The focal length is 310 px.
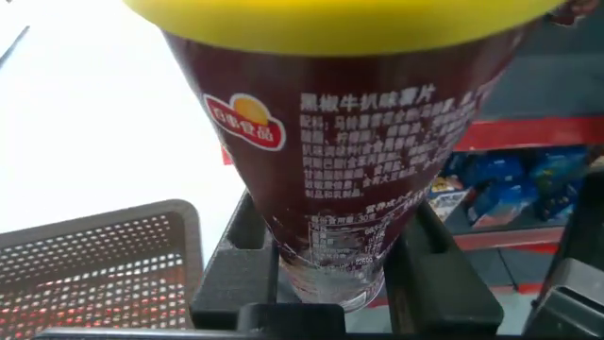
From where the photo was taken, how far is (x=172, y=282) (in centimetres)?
40.8

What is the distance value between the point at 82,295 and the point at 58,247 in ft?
0.228

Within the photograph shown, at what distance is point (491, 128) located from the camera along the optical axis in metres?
0.431

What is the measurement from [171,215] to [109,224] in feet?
0.239

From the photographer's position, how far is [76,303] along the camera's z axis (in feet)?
1.264

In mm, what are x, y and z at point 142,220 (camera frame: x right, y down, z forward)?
(-198, 58, 384)

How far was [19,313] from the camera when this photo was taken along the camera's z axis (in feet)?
1.237

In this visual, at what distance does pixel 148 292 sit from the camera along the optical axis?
400 mm

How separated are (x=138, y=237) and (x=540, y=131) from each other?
575 millimetres

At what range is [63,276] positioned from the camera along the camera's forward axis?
40.2 cm

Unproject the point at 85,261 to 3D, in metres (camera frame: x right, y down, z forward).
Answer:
(-0.282, 0.113, 0.398)

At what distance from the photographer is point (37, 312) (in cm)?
37.9

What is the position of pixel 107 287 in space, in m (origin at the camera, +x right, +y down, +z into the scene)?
(-0.254, 0.149, 0.400)

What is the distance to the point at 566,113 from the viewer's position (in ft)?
1.468

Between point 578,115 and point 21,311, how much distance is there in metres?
0.796

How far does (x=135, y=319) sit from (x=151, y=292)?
0.035m

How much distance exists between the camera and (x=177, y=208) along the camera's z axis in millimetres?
390
